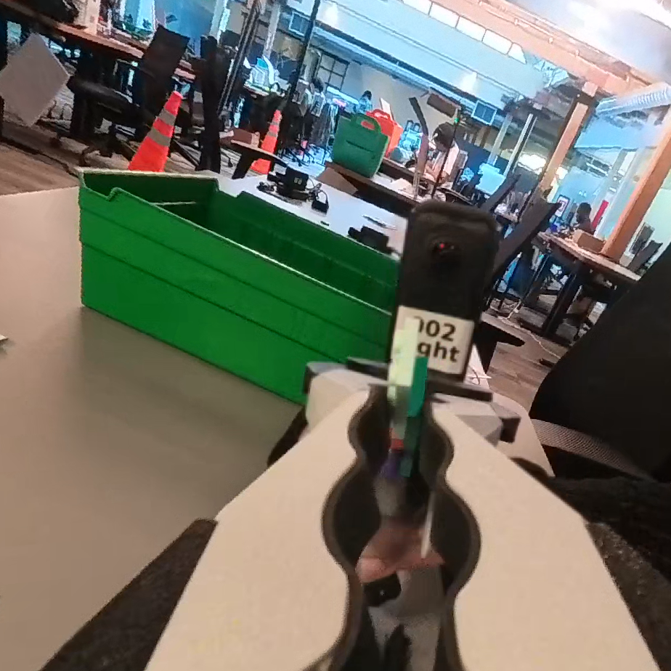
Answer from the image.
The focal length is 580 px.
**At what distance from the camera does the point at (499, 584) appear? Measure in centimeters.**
7.5 cm.

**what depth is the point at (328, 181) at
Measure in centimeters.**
409.1 cm.

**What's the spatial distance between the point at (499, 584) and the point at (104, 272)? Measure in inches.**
18.8 in.

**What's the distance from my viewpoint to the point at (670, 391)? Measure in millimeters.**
957 mm.

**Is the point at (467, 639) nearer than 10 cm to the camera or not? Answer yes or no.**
Yes.

